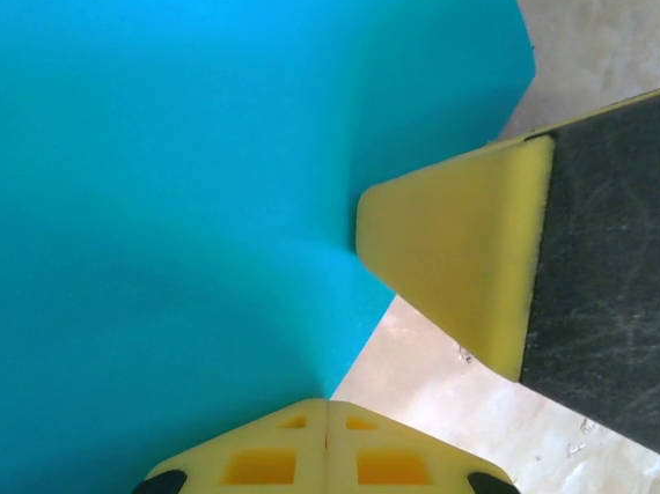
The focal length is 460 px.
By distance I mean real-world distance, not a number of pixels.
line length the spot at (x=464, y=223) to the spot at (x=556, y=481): 5.6 inches.
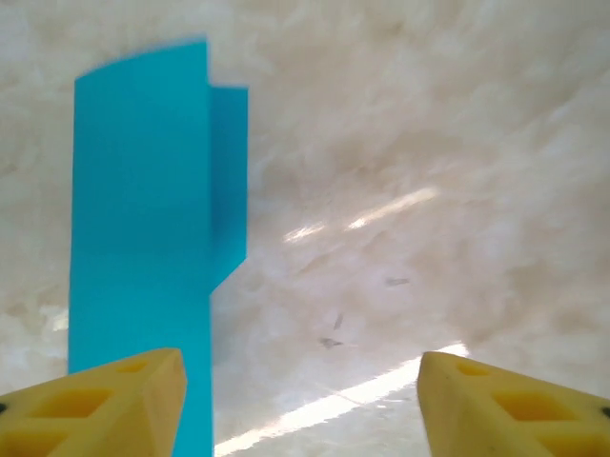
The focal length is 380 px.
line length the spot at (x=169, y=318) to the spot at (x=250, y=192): 3.2 inches.
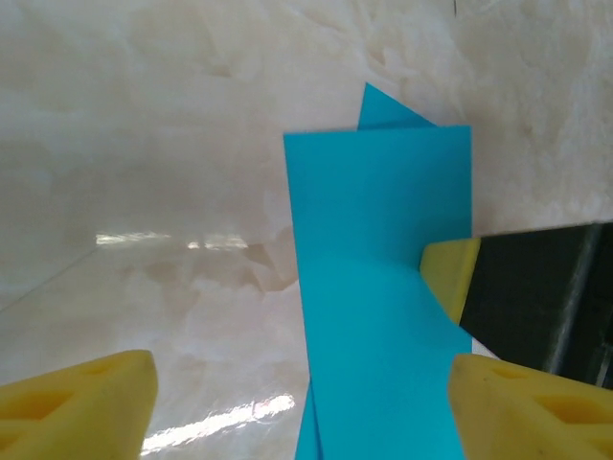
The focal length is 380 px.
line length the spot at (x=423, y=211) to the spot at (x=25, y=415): 7.2 inches.
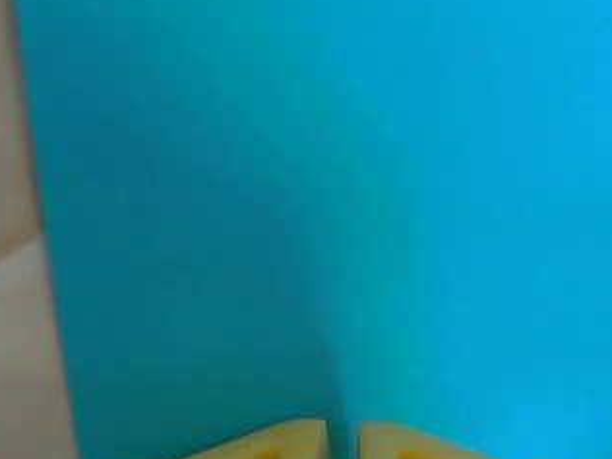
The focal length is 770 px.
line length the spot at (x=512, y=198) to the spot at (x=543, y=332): 0.8 inches.
